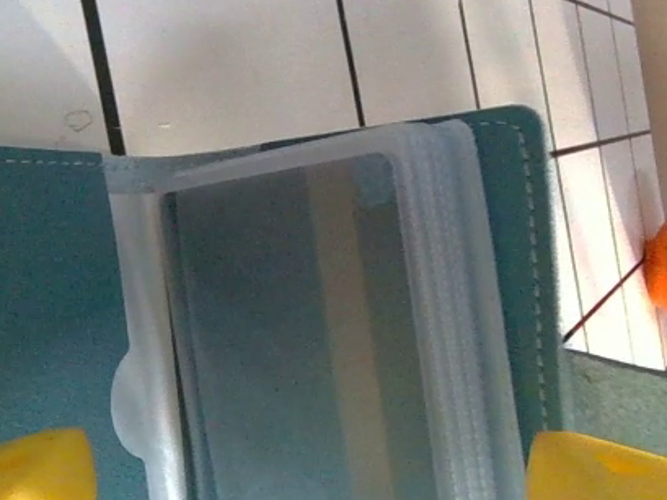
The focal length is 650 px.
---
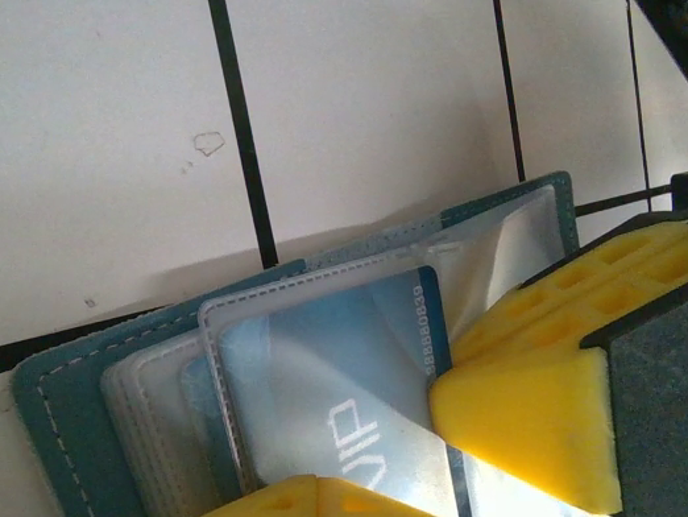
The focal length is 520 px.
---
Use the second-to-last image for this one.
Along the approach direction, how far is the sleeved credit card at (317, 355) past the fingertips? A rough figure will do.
24 mm
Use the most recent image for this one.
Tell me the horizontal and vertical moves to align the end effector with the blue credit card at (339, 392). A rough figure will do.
5 mm right, then 14 mm up
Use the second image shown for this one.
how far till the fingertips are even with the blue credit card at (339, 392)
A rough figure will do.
15 mm
